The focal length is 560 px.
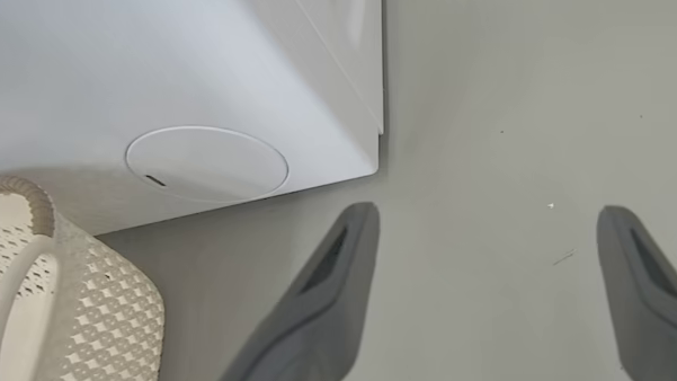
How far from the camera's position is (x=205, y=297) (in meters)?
0.465

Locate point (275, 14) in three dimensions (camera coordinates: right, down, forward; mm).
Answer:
(-33, -94, 302)

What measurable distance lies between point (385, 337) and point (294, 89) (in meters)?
0.175

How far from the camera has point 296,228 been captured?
45.3cm

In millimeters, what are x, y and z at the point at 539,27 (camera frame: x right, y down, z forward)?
(163, -133, 424)

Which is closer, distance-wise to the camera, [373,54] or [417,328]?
[417,328]

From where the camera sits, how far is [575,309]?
331mm

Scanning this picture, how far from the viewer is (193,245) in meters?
0.492

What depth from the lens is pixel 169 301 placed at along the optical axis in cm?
47.9

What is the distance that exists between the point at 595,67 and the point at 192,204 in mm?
328

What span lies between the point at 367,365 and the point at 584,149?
0.208 metres

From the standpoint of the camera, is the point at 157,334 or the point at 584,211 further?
the point at 157,334

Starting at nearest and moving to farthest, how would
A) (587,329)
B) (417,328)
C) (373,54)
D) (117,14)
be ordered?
(117,14), (587,329), (417,328), (373,54)

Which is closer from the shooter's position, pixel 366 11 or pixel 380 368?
pixel 380 368

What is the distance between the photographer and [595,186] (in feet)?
1.157

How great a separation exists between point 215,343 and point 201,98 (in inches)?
7.56

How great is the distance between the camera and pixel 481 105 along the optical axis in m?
0.420

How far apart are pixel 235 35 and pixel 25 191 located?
0.625 ft

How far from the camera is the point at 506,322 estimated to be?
348 mm

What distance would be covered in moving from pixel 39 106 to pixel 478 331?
0.292 meters

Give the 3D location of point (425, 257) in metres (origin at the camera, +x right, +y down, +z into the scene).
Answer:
(0.061, 0.047, 0.392)

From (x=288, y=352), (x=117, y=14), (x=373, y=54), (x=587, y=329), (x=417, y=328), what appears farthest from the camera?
(x=373, y=54)

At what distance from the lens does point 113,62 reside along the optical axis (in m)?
0.319
